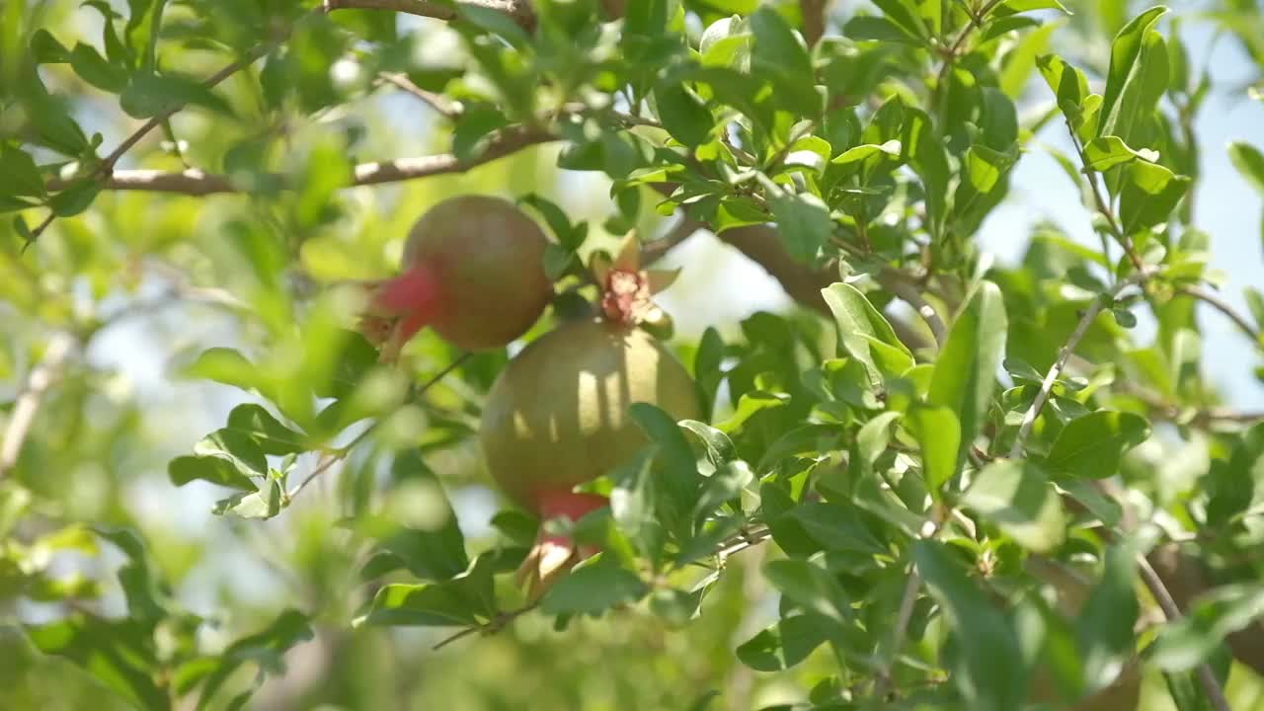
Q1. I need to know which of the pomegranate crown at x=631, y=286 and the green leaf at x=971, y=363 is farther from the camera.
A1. pomegranate crown

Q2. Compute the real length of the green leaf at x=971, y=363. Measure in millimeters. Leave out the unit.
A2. 51

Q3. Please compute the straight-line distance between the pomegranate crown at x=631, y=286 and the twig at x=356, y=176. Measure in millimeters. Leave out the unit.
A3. 105

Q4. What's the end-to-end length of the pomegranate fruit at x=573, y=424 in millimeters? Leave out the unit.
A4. 97

